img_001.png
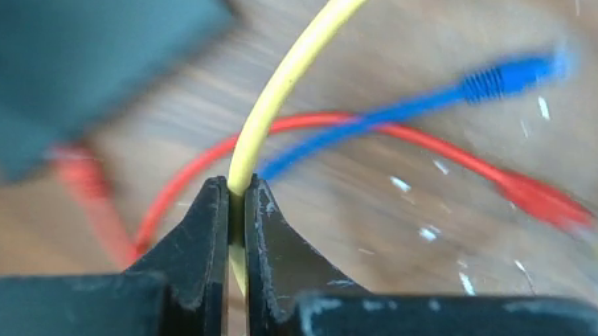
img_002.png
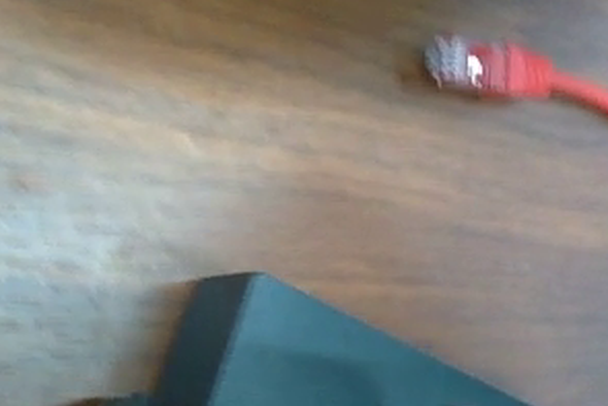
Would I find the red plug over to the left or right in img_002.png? right
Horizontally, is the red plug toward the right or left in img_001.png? right
